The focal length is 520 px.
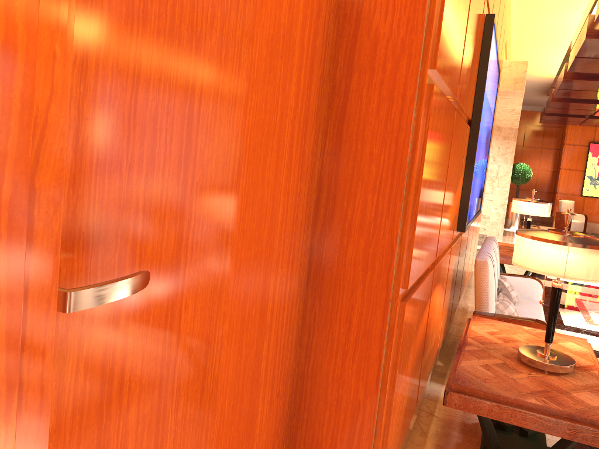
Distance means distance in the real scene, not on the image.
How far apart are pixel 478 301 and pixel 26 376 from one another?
3.67 metres

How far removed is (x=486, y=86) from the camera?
146 inches

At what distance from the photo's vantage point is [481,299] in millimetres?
3684

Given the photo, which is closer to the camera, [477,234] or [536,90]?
[477,234]

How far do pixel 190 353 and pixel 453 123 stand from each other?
6.05 feet

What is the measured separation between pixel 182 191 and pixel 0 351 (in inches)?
32.3

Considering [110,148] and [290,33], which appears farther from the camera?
[290,33]

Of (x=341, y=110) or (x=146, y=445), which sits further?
(x=341, y=110)

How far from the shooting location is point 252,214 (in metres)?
1.48

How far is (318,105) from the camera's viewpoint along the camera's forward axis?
6.06ft

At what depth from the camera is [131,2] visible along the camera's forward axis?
0.92 m

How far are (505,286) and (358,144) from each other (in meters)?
3.05

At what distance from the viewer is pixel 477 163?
3891 mm

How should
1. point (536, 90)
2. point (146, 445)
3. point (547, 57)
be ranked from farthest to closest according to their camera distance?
point (536, 90), point (547, 57), point (146, 445)

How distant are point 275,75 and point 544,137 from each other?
19.8m

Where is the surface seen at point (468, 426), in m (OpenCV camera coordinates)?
(1.04, 1.36, 3.17)

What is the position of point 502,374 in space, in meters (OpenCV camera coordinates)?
(0.97, 0.81, 2.47)

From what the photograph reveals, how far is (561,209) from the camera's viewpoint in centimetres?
1627

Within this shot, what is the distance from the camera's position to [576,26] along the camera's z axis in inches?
346

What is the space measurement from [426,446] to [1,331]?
2993 mm

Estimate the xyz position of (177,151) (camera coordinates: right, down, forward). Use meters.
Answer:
(-0.26, -0.11, 1.11)

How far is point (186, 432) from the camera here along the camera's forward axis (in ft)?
4.27

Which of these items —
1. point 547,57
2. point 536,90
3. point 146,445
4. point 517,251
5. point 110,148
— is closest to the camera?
point 110,148
